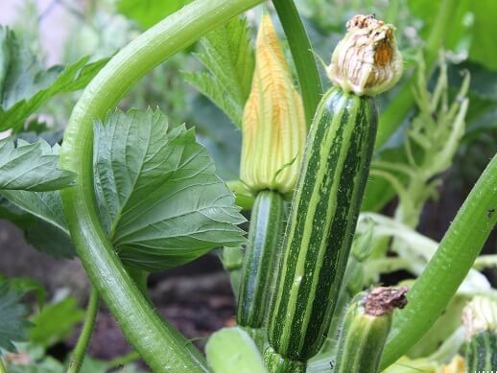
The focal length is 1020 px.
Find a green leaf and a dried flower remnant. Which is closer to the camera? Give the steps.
Green leaf: pixel (159, 192), depth ≈ 57.6 cm
Dried flower remnant: pixel (366, 58), depth ≈ 49.1 cm
Compare the depths: 49.1 < 57.6
Answer: dried flower remnant
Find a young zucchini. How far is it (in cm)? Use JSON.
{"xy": [328, 195], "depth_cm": 49.8}
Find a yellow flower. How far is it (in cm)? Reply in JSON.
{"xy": [271, 121], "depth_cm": 60.4}
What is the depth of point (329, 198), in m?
0.50
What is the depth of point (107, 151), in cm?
56.4
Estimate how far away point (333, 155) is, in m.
0.49
